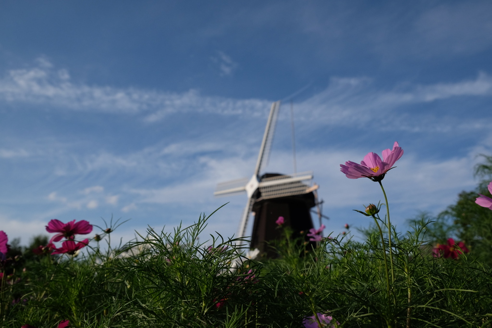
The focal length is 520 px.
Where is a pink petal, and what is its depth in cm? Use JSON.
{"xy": [355, 170], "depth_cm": 59.8}
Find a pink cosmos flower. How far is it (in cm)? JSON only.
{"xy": [373, 164], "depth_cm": 61.3}
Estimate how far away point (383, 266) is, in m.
0.724
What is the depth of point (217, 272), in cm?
63.1
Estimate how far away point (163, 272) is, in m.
0.623
